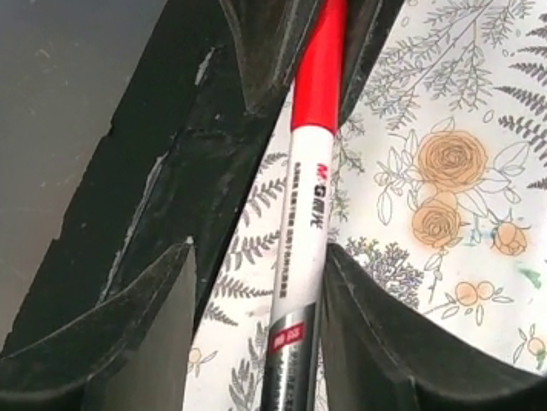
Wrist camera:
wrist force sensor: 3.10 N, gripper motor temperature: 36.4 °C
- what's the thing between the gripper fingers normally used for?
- writing or marking
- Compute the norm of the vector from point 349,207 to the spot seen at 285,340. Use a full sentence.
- Point 349,207 and the spot seen at 285,340 sit about 248 mm from each other.
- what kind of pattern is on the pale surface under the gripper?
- it has a botanical print with orange flowers, leafy sprigs and dark fern fronds.
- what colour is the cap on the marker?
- bright red
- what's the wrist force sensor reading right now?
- the wrist force sensor is reading 3.10 N.
